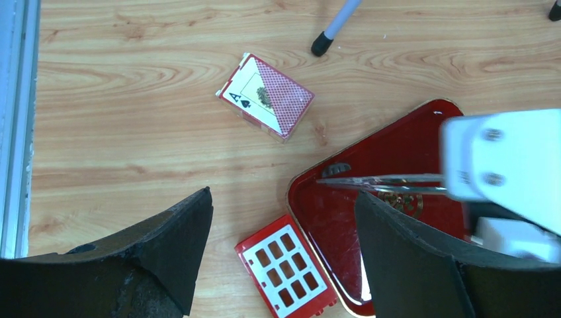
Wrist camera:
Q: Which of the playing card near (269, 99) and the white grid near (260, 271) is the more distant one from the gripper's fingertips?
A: The playing card
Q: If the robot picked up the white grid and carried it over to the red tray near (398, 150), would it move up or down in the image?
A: Up
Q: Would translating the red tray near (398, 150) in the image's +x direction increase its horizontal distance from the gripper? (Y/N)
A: Y
